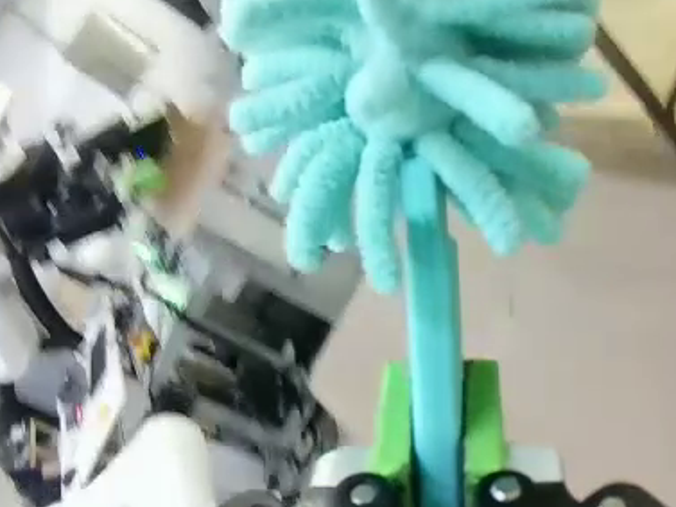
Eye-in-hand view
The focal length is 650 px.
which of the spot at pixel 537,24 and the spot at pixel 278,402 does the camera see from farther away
The spot at pixel 278,402.

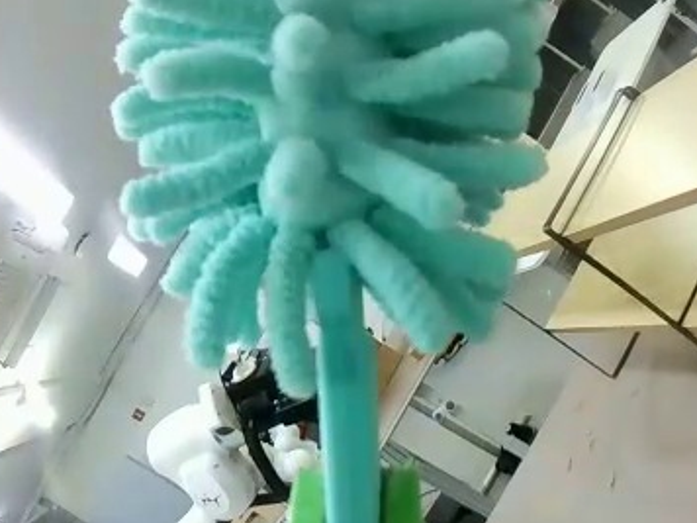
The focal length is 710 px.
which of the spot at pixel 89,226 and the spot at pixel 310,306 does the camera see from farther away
The spot at pixel 89,226.

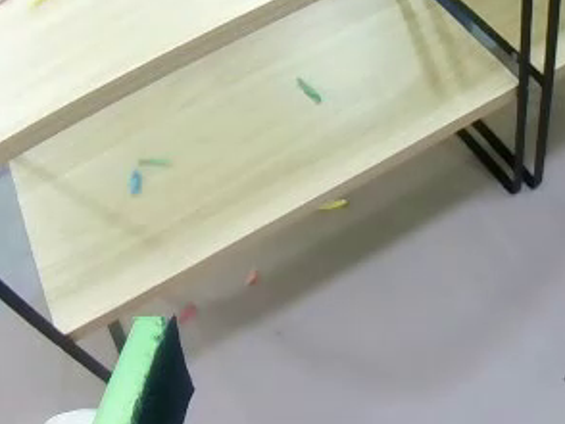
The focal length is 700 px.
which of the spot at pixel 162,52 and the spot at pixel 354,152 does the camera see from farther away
The spot at pixel 354,152.

